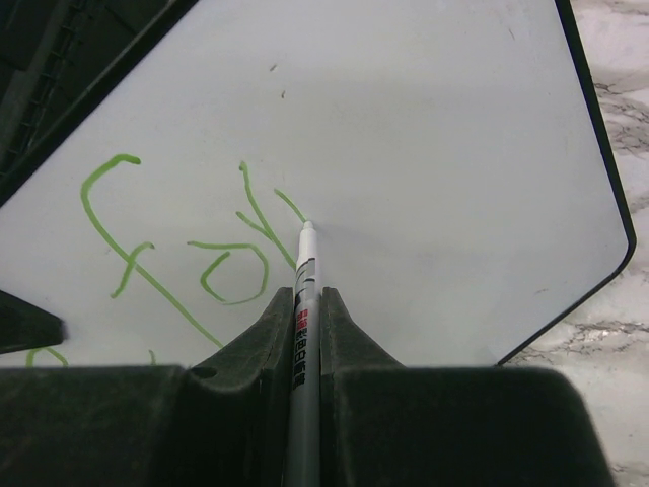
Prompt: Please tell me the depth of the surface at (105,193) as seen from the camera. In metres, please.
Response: That's 0.155 meters.

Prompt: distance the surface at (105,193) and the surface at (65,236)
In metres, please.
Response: I get 0.026 meters.

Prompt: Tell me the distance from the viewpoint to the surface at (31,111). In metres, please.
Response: Its depth is about 0.404 meters.

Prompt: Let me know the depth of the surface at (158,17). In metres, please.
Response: It's roughly 0.132 meters from the lens.

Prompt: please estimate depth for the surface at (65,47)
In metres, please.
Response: The camera is 0.415 meters from the surface at (65,47).

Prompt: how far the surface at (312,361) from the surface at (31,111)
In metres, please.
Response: Estimated: 0.470 meters.

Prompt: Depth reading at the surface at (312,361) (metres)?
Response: 0.081 meters or so.

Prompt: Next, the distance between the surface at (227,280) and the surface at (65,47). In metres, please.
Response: 0.391 meters

